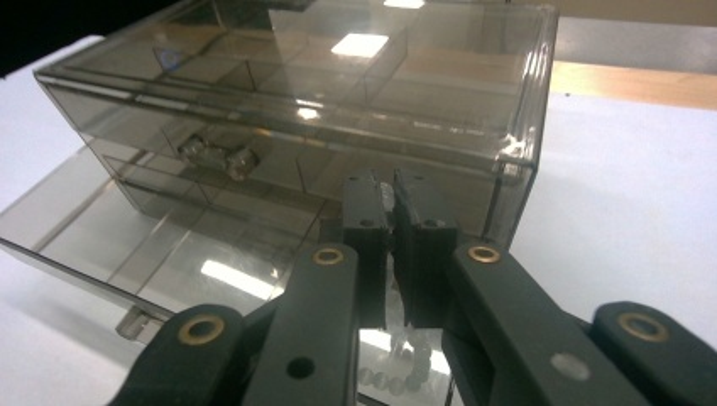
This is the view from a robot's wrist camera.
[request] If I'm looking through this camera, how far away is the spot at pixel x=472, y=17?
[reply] 202 mm.
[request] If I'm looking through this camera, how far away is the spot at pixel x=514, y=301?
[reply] 61 mm.
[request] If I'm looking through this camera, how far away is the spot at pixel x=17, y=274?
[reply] 229 mm.
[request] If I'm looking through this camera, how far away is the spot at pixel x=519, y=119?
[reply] 122 mm.
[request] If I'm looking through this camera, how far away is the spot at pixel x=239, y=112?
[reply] 142 mm.
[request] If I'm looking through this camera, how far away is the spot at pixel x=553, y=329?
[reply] 55 mm.
